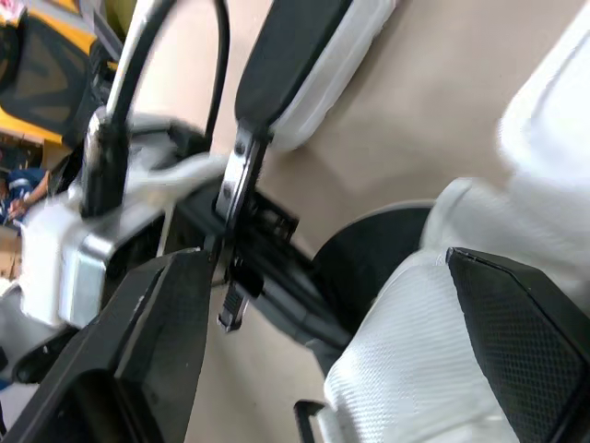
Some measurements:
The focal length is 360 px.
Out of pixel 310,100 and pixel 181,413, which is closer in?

Pixel 181,413

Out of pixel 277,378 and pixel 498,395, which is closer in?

Pixel 498,395

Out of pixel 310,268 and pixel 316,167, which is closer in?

Pixel 310,268

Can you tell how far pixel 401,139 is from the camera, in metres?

Roughly 0.170 m

